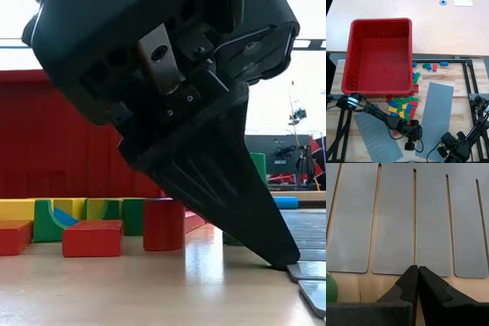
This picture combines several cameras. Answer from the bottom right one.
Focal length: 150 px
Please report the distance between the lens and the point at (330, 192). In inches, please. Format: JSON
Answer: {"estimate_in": 4.3}
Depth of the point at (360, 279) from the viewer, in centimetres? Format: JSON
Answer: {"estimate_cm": 10.0}
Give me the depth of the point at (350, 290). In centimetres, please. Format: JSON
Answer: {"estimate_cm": 9.8}
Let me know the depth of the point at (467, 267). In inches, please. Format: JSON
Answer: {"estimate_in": 4.6}
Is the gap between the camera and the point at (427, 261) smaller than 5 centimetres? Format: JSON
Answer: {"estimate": false}
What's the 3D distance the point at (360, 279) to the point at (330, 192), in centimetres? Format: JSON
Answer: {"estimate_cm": 6.9}
